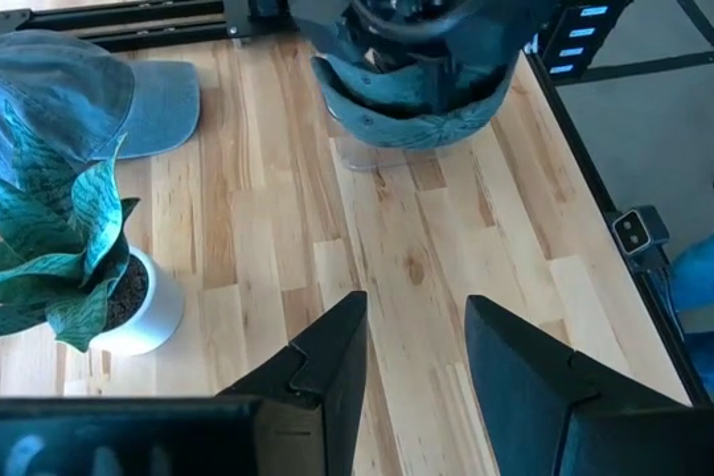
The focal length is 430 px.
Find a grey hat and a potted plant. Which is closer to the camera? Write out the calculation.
Grey hat: at (86, 98), depth ~ 48.0 cm
Potted plant: at (69, 279), depth ~ 32.9 cm
Comparison: 32.9 < 48.0
Closer: potted plant
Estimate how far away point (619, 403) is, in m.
0.057
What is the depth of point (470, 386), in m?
0.446
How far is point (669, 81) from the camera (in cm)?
179.3
